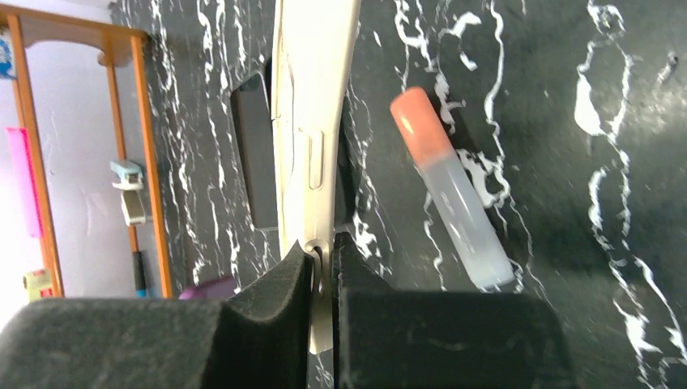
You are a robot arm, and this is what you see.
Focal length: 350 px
The dark flat slab at x=253, y=155 is farther from the camera than the cream phone case at x=312, y=106 by 25.8 centimetres.
Relative to the camera, point x=82, y=292 sits at a depth of 64.9 centimetres.
Of point x=654, y=202 and point x=419, y=157, nearest the camera position is point x=654, y=202.
From the lens, point x=564, y=160 is about 16.4 centimetres away.
The camera is separated from point x=219, y=28 by 37.9 centimetres.
Point x=472, y=253 has a depth from the camera of 18.7 centimetres.
Between point x=419, y=157 and the cream phone case at x=312, y=106, the distance is 11.3 centimetres.
From the lens, point x=113, y=220 is about 68.5 centimetres away.
